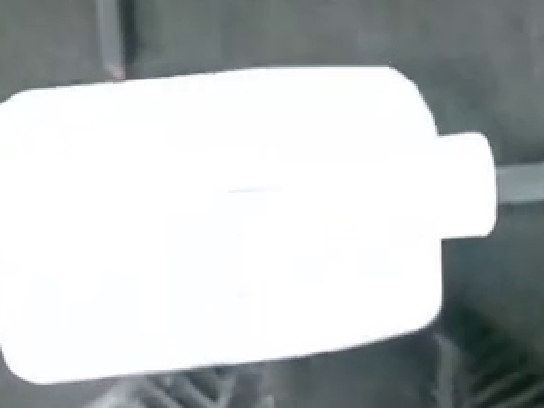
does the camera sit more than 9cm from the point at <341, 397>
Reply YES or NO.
YES
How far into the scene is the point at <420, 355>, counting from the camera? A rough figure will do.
~12cm
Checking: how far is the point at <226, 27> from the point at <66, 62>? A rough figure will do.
~2cm
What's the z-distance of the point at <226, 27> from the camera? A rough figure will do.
~10cm
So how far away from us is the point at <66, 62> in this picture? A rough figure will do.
~11cm
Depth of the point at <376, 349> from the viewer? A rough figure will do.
~12cm
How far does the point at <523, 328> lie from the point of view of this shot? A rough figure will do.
~11cm
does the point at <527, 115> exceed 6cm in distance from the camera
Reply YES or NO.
YES
